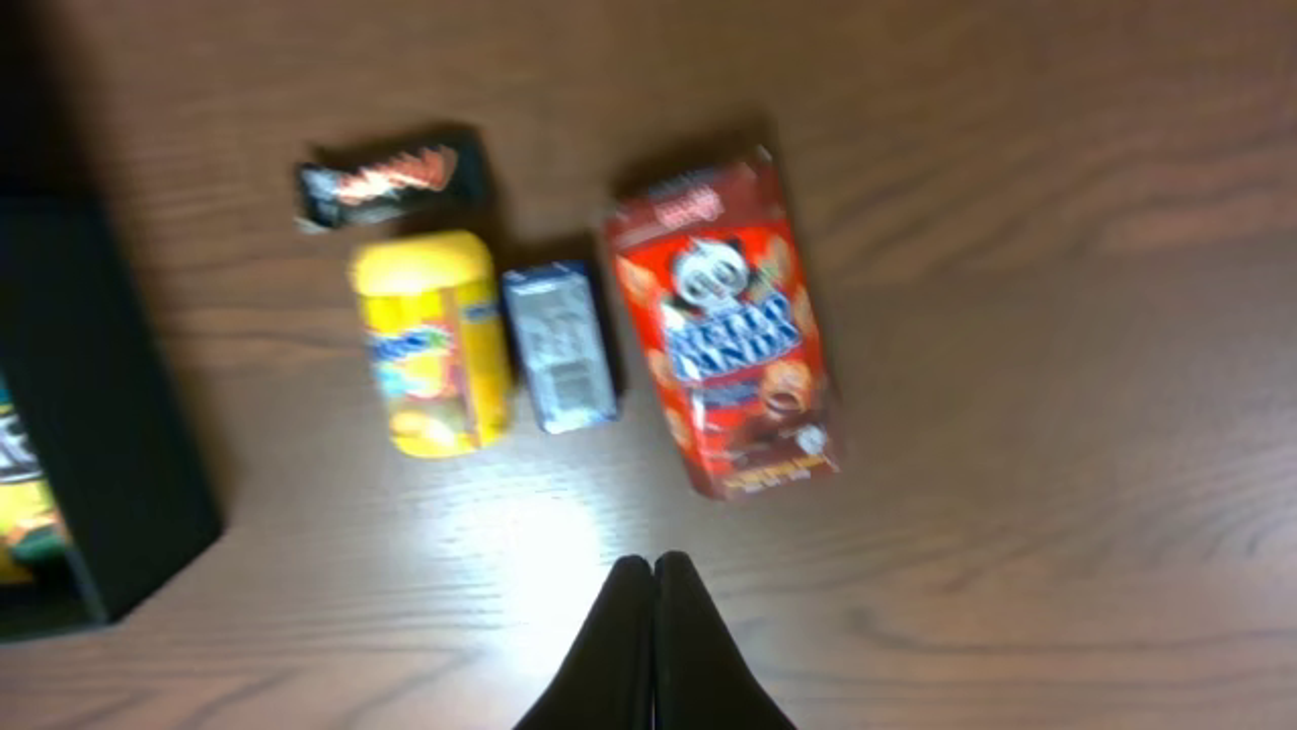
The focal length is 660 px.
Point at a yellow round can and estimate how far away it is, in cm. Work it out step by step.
Position in the image: (426, 274)
Endpoints: (416, 238), (455, 455)
Span in pixels = √((455 - 416)² + (455 - 238)²) = 220 px
Physical span ≈ 9.4 cm
Depth = focal length × physical span / span in pixels = 660 × 9.4 / 220 = 28.2 cm
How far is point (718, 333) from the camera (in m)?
0.279
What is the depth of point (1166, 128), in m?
0.307
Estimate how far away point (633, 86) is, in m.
0.300
